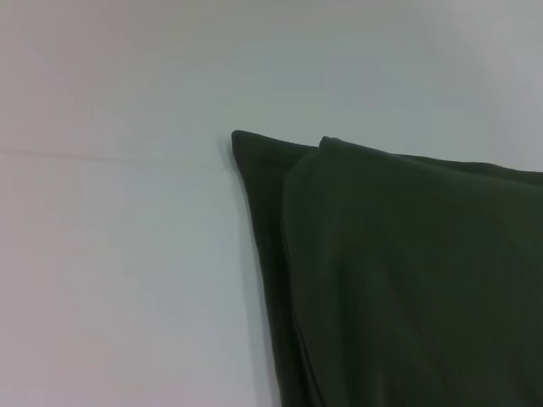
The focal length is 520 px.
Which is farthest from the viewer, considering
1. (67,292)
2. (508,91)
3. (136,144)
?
(508,91)

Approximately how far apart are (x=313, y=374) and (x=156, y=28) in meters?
0.30

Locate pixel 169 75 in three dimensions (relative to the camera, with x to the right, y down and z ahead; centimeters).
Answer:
(-6.8, -9.2, 36.4)

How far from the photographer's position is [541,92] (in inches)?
19.92

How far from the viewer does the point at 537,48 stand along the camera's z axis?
0.59 metres

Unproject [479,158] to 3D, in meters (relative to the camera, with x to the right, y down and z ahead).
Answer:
(0.159, -0.035, 0.387)

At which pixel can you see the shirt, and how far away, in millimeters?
[406,280], 277 millimeters

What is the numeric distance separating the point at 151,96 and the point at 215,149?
0.06 m

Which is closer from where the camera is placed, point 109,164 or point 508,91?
point 109,164

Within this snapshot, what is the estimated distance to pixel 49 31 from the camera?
36.7 cm

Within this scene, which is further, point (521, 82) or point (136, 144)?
point (521, 82)

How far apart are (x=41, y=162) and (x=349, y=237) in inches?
6.75

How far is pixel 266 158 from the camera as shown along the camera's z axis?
1.044ft

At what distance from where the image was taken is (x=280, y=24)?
46.9 cm

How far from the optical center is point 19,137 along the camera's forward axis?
0.29 m

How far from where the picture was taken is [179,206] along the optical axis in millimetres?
278

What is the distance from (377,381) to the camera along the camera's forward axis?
230 mm
